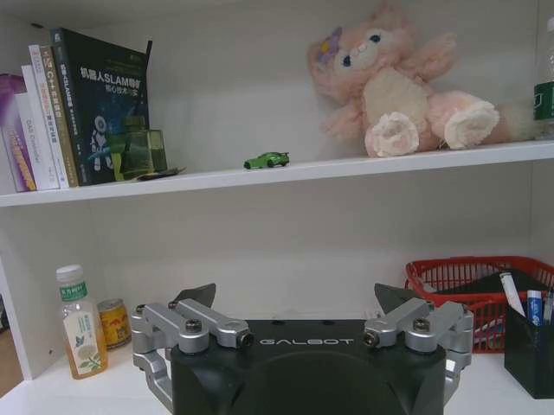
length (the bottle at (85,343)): 20.7 cm
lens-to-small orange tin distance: 68.9 cm
